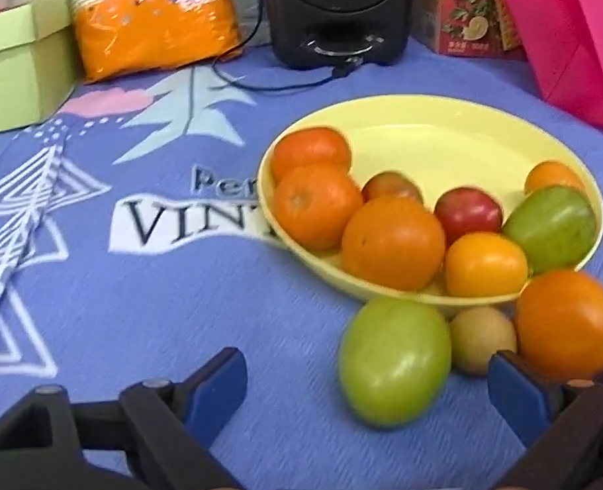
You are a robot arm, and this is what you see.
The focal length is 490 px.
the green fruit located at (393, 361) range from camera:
14.7 cm
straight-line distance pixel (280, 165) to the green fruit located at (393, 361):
12.8 cm
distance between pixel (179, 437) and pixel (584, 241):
18.9 cm
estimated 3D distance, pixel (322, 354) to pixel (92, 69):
33.6 cm
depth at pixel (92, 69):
38.0 cm
